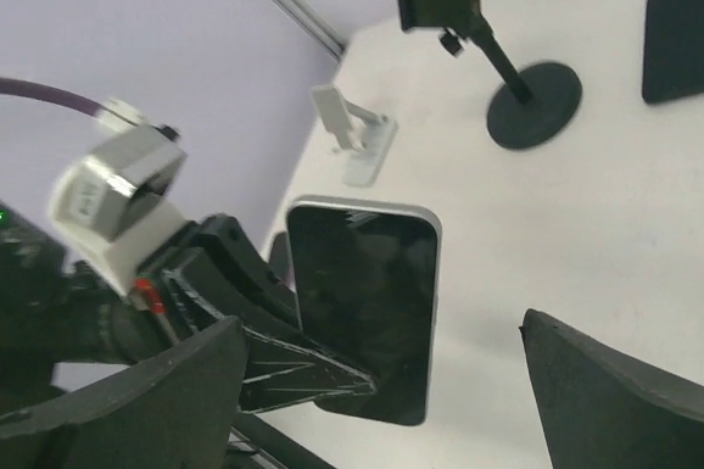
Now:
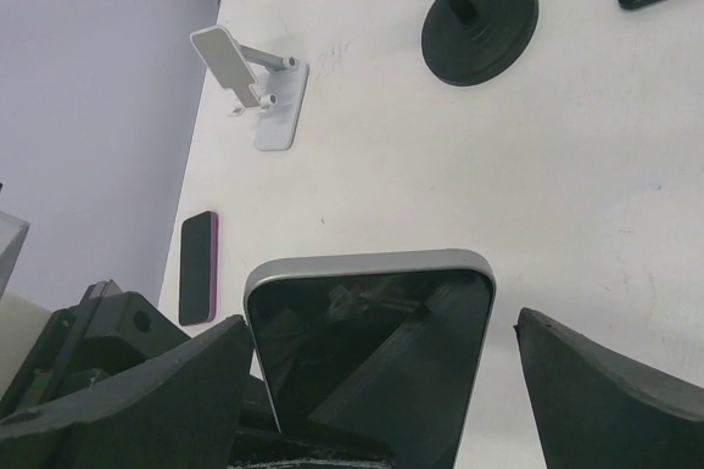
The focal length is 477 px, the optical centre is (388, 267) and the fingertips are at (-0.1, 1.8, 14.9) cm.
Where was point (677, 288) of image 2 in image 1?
[657, 324]
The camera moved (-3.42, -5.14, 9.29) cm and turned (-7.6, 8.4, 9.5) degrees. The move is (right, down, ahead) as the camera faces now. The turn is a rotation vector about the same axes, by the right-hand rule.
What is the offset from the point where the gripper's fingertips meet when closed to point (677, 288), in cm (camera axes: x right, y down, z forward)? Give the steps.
Match in image 1: (657, 324)
Lens distortion: small
Without the rotation = (657, 324) rotated by (7.6, -8.4, -9.5) degrees = (571, 222)
Disparity in x = 571 − 677 = -106 px
Pixels from centre = 571 − 388 = 183 px
Depth = (focal length × move right − pixels from centre × move ahead) ÷ disparity = (477 × (-3.42) − 183 × 9.29) ÷ (-106) = (-1631.34 − 1700.07) ÷ (-106) = -3331.41 ÷ (-106) = 31.4 cm
Right of the camera ≈ 19.3 cm
Down from the camera ≈ 1.4 cm
Offset = (right, down, depth) − fingertips = (19.3, 1.4, 31.4) − (-0.1, 1.8, 14.9) = (19.4, -0.4, 16.5) cm
Is that point where the fingertips would close? no
